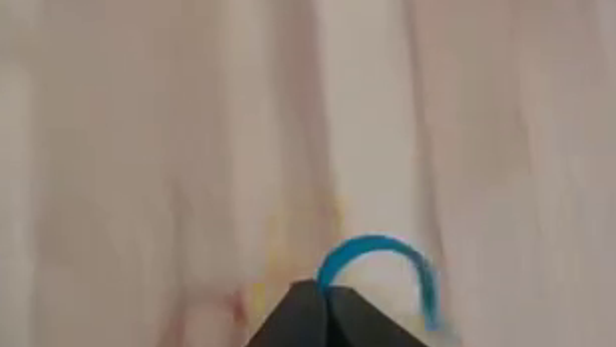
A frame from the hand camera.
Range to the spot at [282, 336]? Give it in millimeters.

About 83 mm.

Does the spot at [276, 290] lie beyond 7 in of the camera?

Yes.

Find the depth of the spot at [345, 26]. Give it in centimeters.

Depth: 32 cm.

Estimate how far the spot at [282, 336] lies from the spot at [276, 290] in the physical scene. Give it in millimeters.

About 208 mm.

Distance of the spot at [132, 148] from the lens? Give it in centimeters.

It's roughly 30 cm from the lens.

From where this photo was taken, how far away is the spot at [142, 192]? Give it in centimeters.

I'd say 29 cm.

